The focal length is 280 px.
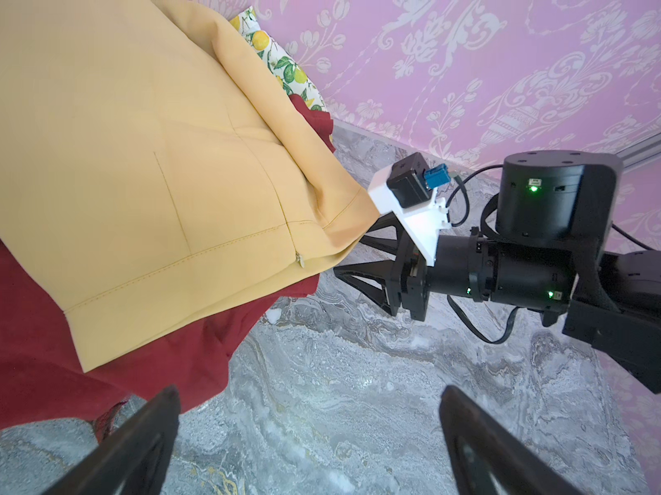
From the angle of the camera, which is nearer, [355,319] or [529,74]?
[355,319]

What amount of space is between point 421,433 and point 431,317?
0.493 ft

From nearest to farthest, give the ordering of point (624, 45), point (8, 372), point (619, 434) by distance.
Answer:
point (8, 372) < point (624, 45) < point (619, 434)

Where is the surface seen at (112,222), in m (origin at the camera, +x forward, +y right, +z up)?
(0.172, -0.144, 0.016)

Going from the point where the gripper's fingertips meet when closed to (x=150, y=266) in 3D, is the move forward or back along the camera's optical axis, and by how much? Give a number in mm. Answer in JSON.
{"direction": "forward", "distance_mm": 87}

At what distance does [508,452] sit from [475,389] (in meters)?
0.438

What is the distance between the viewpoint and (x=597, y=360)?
636 mm

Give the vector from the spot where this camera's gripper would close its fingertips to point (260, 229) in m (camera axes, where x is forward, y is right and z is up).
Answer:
(0.136, -0.052, 0.064)

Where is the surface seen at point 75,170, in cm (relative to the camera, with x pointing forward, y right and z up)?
(16.7, -16.5, 4.6)

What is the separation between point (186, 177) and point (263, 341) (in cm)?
18.4

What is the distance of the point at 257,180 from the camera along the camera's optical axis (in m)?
0.247

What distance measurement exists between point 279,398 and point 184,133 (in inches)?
10.34

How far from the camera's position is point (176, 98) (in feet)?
0.798

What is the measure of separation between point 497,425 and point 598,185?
205 mm

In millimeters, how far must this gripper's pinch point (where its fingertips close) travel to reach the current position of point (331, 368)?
257

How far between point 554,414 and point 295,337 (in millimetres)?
485

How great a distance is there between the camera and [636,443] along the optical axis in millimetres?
621

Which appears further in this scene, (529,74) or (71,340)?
(529,74)

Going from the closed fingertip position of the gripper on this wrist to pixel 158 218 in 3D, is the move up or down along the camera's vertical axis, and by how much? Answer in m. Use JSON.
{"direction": "up", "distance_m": 0.069}

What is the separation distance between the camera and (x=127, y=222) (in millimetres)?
176

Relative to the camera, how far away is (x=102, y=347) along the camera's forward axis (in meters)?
0.163

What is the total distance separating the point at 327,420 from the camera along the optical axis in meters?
0.314

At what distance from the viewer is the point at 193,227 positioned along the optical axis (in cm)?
19.9

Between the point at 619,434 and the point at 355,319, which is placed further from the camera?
the point at 619,434

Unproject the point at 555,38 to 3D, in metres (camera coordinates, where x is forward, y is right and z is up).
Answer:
(0.426, 0.324, 0.285)

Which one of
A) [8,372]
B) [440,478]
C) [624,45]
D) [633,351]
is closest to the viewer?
[8,372]

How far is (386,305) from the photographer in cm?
30.6
